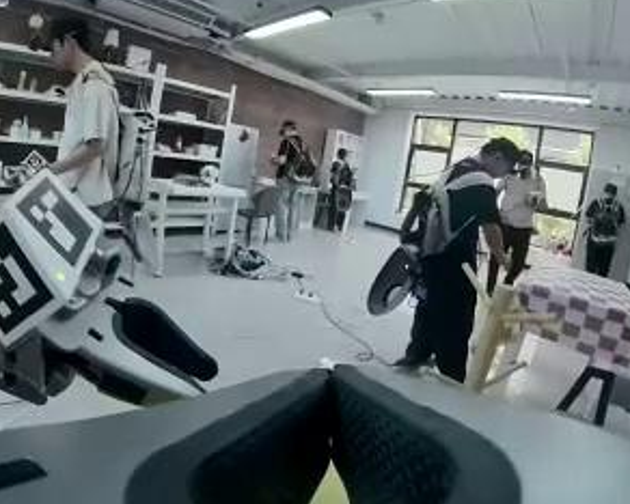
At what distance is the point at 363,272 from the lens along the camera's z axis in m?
3.822

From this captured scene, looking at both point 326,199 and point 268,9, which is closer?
point 268,9

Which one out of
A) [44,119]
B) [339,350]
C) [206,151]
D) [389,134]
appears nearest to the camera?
[339,350]

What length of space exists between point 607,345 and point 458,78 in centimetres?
394.3

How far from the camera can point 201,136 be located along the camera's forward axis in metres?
4.068

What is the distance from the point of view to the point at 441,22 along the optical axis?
9.114ft

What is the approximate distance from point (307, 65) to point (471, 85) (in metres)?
2.582

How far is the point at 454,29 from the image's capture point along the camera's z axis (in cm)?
285.1

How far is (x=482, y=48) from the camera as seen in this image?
312.8 cm

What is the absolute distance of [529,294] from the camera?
1382 mm

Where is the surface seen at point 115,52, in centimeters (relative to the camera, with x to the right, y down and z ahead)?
(-225.3, -210.8, 290.4)

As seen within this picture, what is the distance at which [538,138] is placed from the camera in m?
4.342

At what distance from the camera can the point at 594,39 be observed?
2.132 metres

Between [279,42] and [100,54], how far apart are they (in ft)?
8.009

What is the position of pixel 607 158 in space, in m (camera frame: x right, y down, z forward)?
(4.429, -1.290, 3.717)

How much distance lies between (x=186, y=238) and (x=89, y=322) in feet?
13.022

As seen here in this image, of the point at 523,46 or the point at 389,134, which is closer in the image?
the point at 523,46

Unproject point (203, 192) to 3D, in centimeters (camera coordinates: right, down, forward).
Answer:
(-102.7, -52.8, 290.6)

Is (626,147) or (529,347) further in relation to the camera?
(626,147)

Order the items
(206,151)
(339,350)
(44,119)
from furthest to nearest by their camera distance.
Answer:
(206,151)
(44,119)
(339,350)

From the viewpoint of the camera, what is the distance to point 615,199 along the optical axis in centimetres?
322.9

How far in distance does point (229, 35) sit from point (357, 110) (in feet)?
8.938

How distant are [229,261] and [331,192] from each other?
90.56 inches
